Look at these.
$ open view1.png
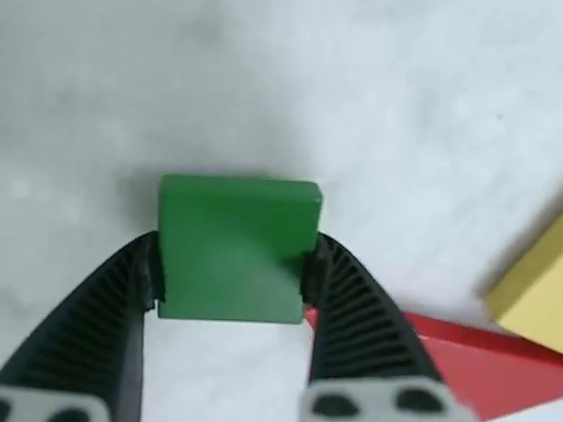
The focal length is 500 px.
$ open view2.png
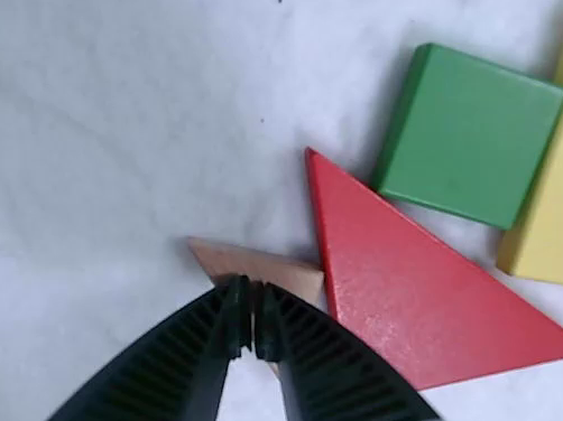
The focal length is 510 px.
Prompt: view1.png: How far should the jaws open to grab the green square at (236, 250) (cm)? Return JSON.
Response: {"answer_cm": 3.6}

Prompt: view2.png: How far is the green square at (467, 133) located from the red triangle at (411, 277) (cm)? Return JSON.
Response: {"answer_cm": 3.7}

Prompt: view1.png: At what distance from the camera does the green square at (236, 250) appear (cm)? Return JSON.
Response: {"answer_cm": 11.8}

